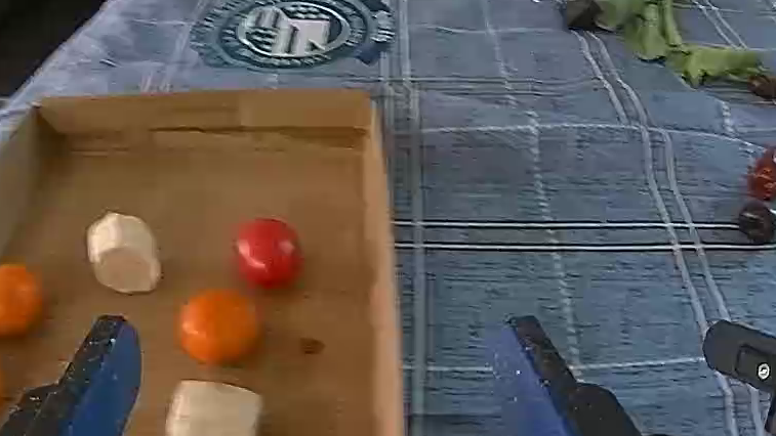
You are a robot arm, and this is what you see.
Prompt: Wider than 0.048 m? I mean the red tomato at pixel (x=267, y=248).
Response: No

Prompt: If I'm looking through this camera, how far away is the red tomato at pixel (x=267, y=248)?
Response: About 0.27 m

